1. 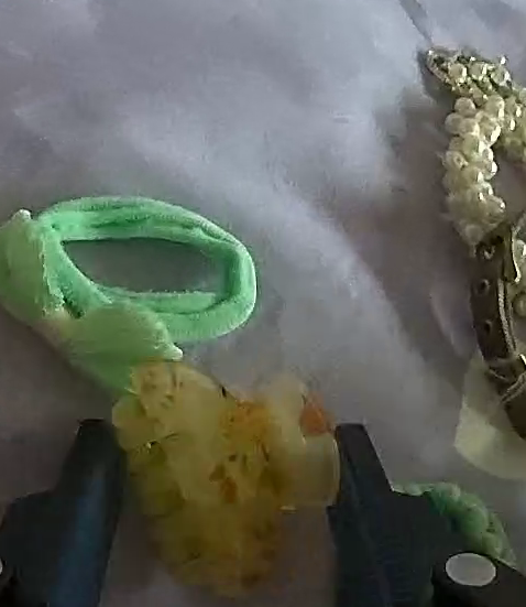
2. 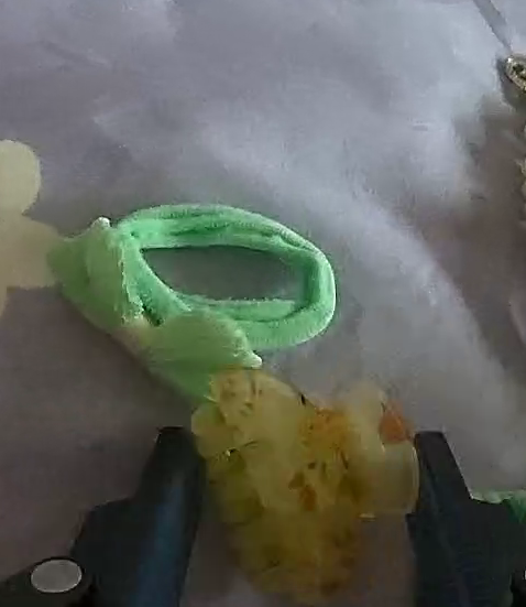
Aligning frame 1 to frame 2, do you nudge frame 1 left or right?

right

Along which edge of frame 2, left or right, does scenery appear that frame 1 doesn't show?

left

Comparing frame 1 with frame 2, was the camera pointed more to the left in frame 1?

no

